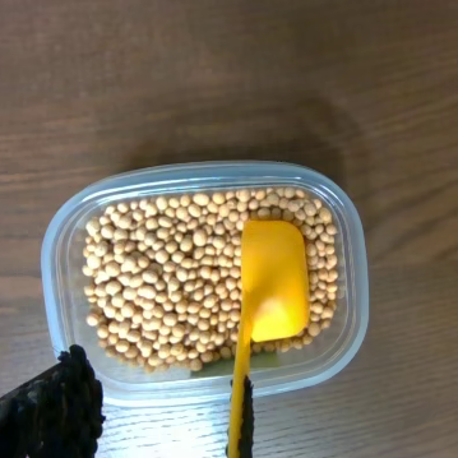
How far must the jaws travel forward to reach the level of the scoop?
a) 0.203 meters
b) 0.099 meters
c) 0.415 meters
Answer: b
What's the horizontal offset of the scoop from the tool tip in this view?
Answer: left 0.008 meters
